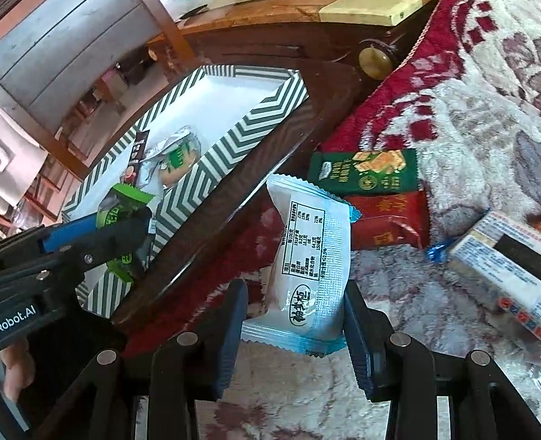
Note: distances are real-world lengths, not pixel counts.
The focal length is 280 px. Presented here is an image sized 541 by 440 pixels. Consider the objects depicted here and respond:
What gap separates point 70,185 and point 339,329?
1.98 meters

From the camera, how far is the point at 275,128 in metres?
0.28

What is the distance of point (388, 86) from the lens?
0.29 m

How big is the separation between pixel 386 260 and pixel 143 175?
28.6 centimetres

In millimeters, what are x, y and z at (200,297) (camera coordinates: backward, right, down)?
(-236, -64, 69)

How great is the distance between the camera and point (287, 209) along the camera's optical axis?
0.12 metres

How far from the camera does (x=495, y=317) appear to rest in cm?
12.7

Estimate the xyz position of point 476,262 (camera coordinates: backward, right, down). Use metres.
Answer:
(-0.127, 0.119, 0.024)

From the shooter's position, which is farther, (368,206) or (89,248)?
(368,206)

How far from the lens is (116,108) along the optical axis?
1910 mm

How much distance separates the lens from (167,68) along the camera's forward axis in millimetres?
1303

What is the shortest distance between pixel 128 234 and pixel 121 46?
0.48 metres

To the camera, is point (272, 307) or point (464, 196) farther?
point (464, 196)

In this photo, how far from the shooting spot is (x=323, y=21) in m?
0.45

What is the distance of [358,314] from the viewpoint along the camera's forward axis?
3.48 inches

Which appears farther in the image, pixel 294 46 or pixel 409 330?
pixel 294 46

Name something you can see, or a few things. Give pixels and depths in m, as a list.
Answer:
- dark wooden stool [295,122]: 0.279 m
- red packet [389,221]: 0.157 m
- flowered blanket [497,117]: 0.195 m
- dark green cracker packet [363,171]: 0.212 m

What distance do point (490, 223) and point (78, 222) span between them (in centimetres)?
27.2
